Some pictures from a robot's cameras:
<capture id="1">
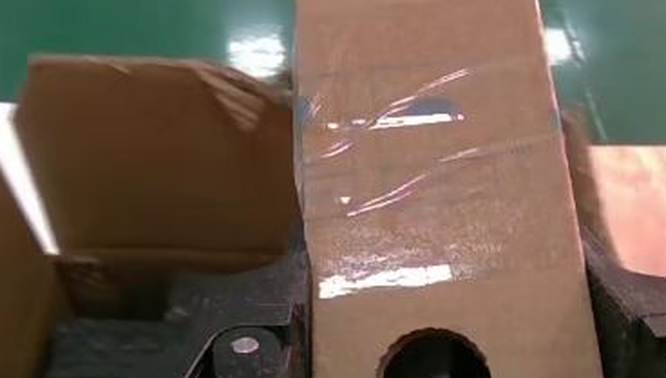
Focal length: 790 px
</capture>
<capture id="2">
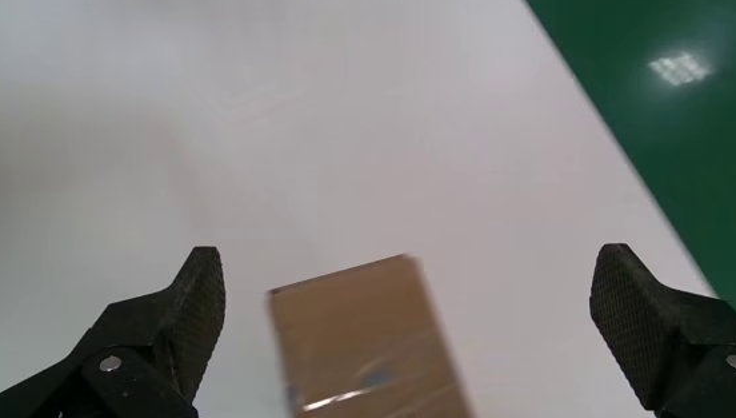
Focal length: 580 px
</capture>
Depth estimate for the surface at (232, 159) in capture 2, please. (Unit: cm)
48.0
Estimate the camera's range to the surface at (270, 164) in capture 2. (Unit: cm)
47.8
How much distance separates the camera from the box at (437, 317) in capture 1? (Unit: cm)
13.2
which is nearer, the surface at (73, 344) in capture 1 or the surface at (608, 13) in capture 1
surface at (73, 344) in capture 1
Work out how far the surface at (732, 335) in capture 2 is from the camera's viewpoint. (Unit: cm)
10.8
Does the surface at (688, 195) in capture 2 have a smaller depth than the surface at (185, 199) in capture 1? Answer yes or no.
No
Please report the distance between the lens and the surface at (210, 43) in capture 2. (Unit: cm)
54.0
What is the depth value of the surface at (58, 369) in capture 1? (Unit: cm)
45.2
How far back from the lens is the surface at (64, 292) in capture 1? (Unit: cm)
50.1
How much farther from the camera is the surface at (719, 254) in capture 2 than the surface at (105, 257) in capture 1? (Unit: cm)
72.0
